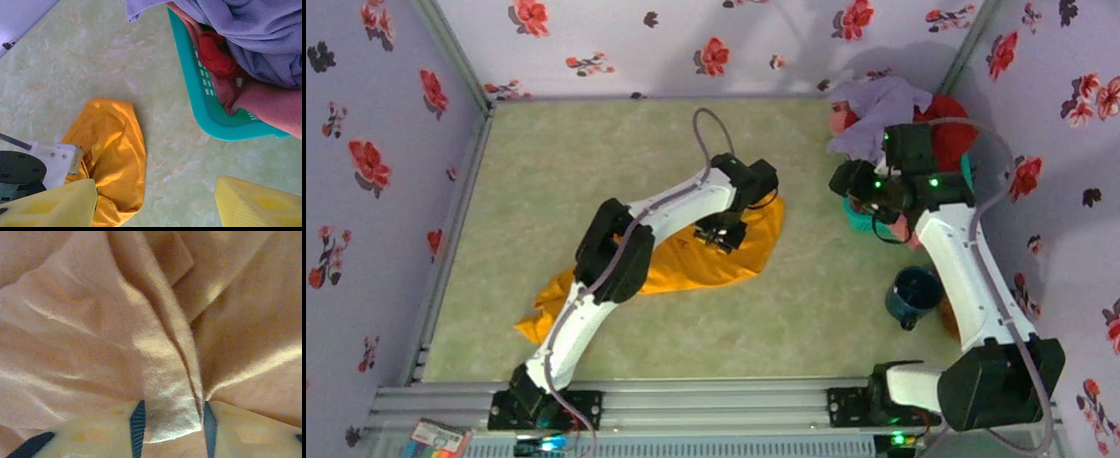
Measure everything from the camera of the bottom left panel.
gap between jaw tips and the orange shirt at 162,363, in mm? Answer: 19
